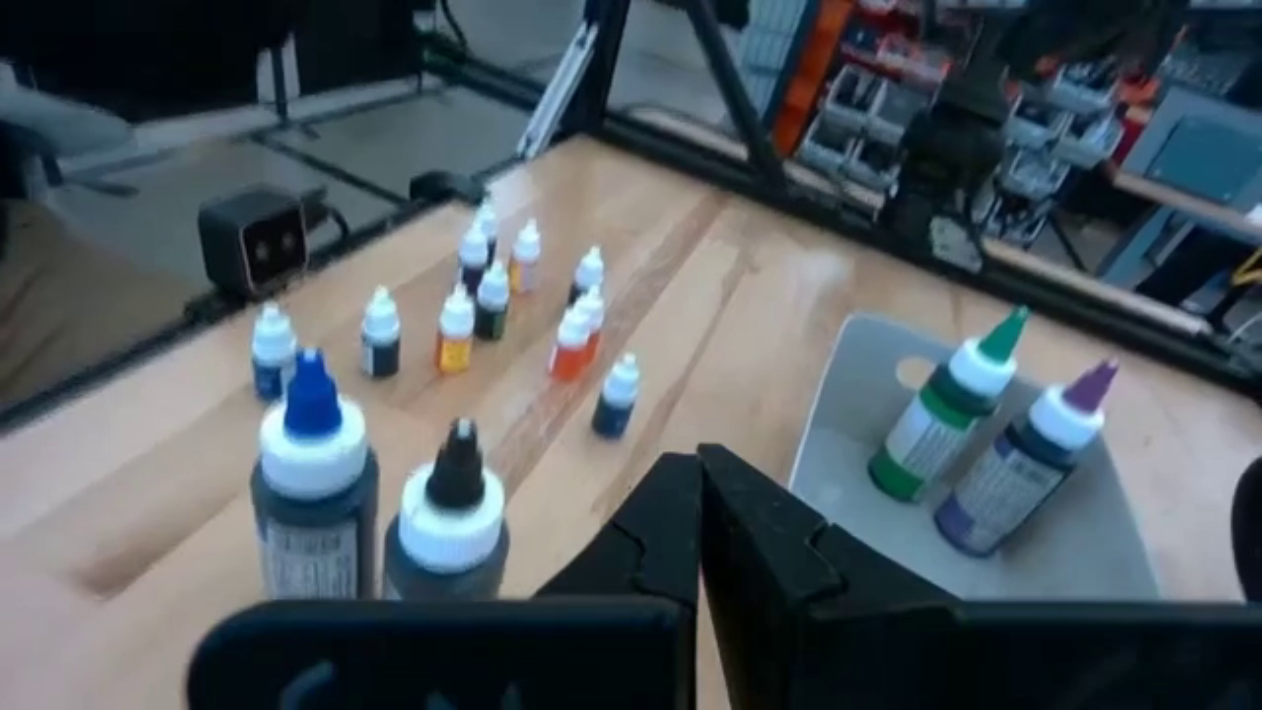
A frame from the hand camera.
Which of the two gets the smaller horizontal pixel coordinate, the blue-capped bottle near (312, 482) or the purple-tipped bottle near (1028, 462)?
the blue-capped bottle
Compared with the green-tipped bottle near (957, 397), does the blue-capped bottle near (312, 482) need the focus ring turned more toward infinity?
no
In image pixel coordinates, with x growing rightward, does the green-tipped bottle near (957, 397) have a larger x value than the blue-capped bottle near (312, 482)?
yes
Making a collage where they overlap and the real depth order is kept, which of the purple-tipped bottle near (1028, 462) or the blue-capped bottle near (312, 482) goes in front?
the blue-capped bottle
